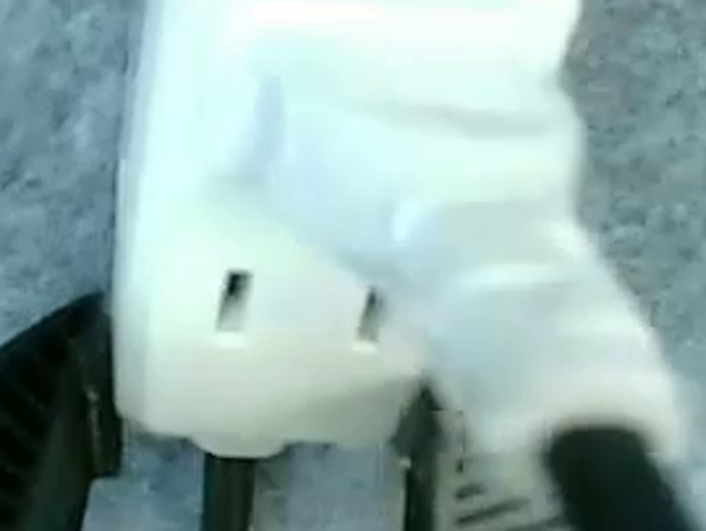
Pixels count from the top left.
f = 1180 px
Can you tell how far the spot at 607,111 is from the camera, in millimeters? Somewhere near 116 mm.
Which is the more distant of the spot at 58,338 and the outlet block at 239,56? It would be the spot at 58,338.
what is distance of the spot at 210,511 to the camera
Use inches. Somewhere near 5.0 in.
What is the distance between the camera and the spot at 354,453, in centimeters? 13.5 cm.
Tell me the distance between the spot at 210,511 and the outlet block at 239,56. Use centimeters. Around 6.1 cm, point to point.
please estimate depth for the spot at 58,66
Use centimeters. About 9.7 cm.
